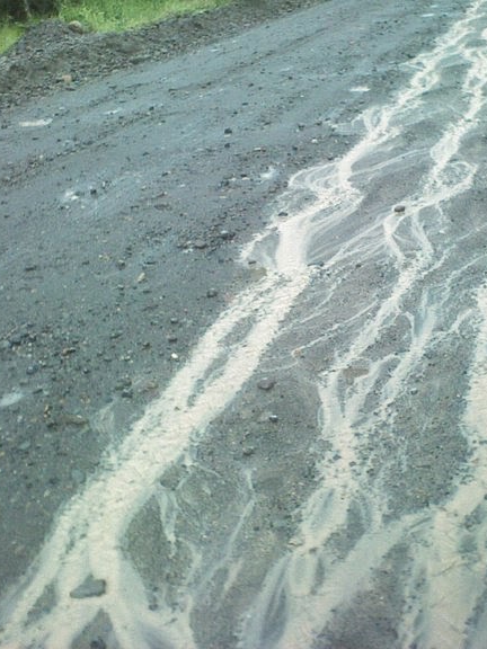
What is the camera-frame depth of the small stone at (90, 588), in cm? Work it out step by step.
Opposite edges: (69, 593), (106, 588)
Actual span across the view ≈ 10.5 cm
Span in the image = √((106 − 69)² + (593 − 588)²) = 37 px
Focal length ≈ 930 px
Distance from the camera = focal length × actual span / span in the image = 930 × 10.5 / 37 = 263.9 cm
